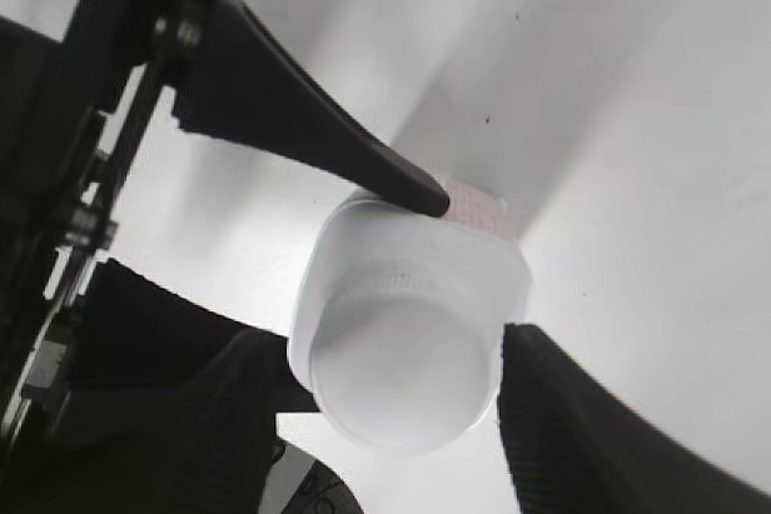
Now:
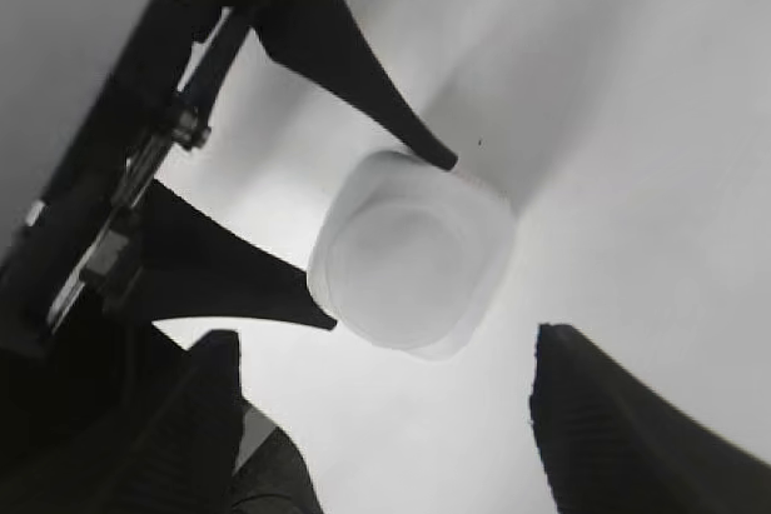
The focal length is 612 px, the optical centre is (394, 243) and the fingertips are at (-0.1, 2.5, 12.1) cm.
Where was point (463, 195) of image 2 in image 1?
[461, 248]
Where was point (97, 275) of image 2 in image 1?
[40, 389]
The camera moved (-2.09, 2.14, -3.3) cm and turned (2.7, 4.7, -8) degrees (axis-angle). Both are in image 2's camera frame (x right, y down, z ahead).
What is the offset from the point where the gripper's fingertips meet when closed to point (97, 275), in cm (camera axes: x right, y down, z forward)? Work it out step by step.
Same point in image 1: (40, 389)
Lens distortion: small
Corrected for the turn = (40, 389) rotated by (-2.7, -4.7, 8) degrees = (-55, 371)
Parallax in x = -55 - 97 = -152 px
Pixels from centre = -55 - 394 = -449 px
Depth = (focal length * move right - pixels from centre * move ahead) / parallax = (612 * (-2.09) - (-449) * (-3.3)) / (-152) = (-1279.08 - 1481.7) / (-152) = -2760.78 / (-152) = 18.2 cm
Right of the camera = (x - centre x) * depth / focal length = (97 - 394) * 18.2 / 612 = -8.8 cm
Down from the camera = (y - centre y) * depth / focal length = (275 - 243) * 18.2 / 612 = 1.0 cm
From the fingertips = (right, down, depth) - fingertips = (-8.8, 1.0, 18.2) - (-0.1, 2.5, 12.1) = (-8.7, -1.5, 6.1) cm
If I closed now, would that point be between the fingertips? no
